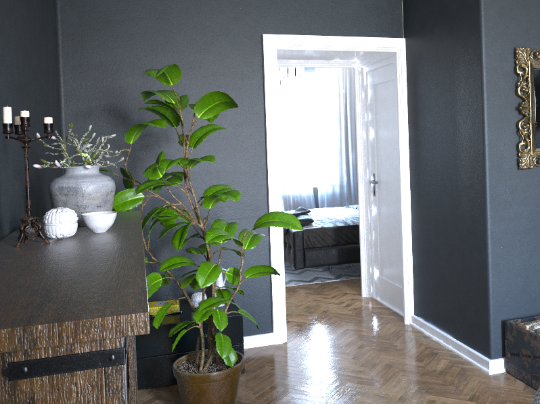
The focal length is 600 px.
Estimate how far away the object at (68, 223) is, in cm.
208.1
